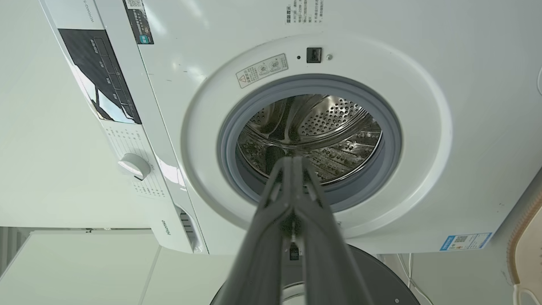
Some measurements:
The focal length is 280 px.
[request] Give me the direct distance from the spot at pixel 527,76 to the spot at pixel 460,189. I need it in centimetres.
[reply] 24.9 cm.
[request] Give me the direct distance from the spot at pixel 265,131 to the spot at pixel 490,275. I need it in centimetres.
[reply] 77.9 cm.
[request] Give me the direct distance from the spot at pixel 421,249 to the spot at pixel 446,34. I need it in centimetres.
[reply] 55.0 cm.
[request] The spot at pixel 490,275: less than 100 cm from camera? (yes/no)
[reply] Yes.
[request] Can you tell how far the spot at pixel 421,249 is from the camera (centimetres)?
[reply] 69.8 cm.
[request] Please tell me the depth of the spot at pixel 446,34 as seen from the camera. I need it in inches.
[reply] 14.3 in.
